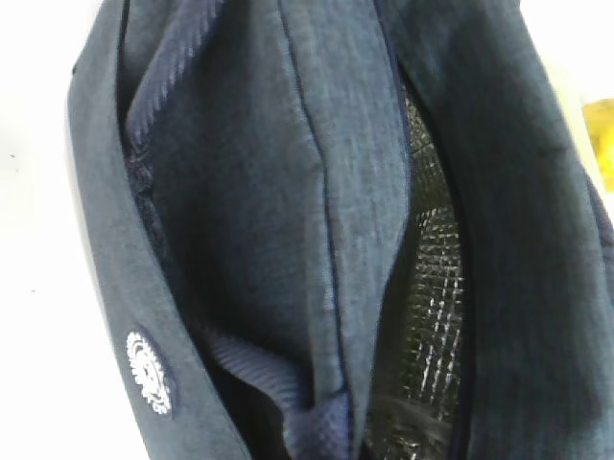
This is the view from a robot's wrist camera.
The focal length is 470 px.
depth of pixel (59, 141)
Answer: 25 cm.
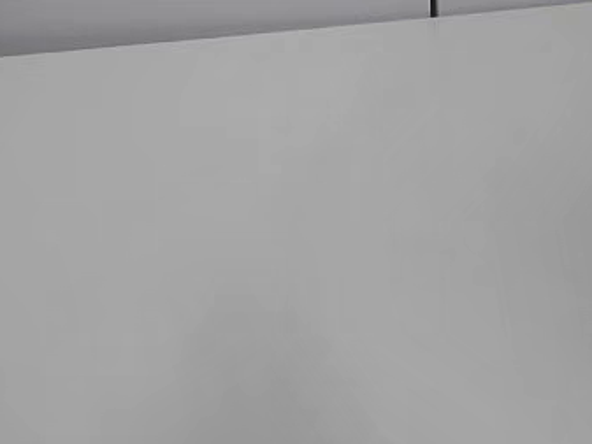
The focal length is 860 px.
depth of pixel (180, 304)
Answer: 47 cm.
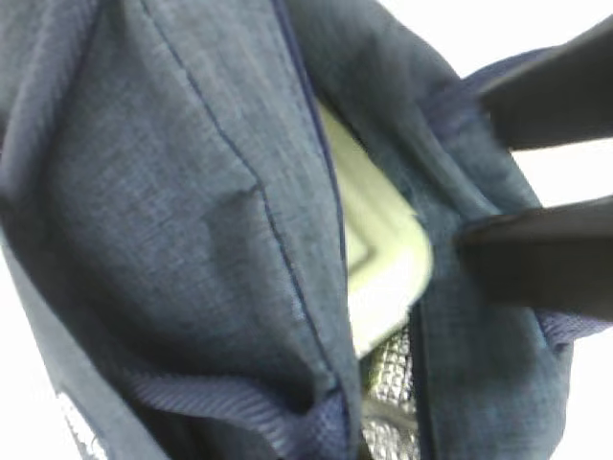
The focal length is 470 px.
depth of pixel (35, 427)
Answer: 24 cm.
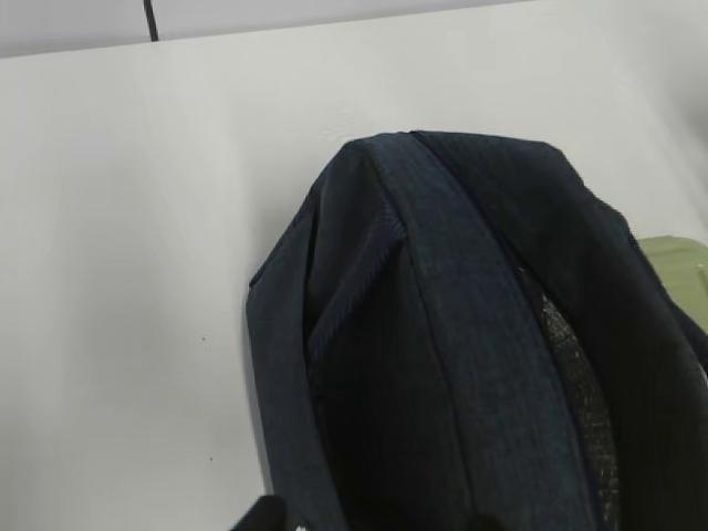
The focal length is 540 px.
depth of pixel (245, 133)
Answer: 41 cm.
